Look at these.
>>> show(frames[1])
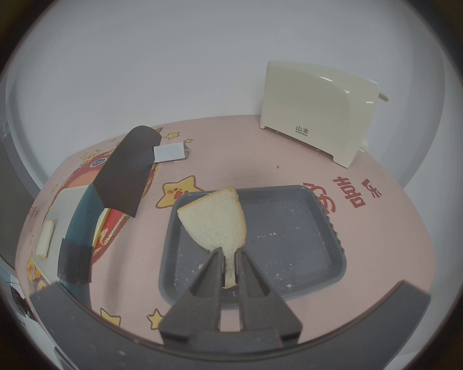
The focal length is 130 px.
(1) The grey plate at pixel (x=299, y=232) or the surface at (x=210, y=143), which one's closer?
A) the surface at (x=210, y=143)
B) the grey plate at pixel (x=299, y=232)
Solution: B) the grey plate at pixel (x=299, y=232)
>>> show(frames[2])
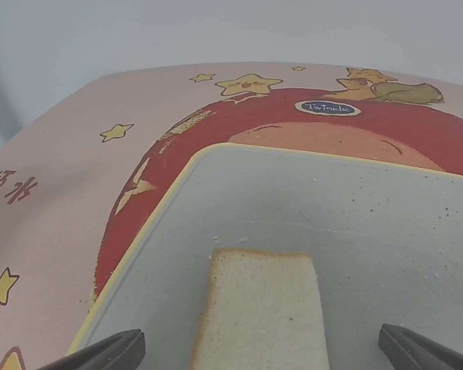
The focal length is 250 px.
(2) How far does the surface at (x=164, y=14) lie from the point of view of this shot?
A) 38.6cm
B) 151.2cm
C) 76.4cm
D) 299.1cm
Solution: A) 38.6cm
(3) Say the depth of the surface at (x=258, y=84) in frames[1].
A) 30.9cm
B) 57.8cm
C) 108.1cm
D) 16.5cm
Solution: A) 30.9cm
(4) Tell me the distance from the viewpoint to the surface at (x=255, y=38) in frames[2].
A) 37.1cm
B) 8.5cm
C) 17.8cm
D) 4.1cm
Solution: A) 37.1cm
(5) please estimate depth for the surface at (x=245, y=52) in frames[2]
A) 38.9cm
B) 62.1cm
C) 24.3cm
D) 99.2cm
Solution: A) 38.9cm
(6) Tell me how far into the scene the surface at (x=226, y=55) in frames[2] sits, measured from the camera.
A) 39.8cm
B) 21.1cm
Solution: A) 39.8cm
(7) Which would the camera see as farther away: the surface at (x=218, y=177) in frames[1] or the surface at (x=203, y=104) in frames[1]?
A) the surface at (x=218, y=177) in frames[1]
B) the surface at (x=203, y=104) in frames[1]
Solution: B) the surface at (x=203, y=104) in frames[1]
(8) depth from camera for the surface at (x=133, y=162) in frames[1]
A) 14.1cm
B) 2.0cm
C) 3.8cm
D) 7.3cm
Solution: A) 14.1cm
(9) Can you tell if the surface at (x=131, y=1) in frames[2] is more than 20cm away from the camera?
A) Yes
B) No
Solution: A) Yes
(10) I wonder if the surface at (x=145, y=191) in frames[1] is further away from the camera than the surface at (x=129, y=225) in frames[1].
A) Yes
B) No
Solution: A) Yes
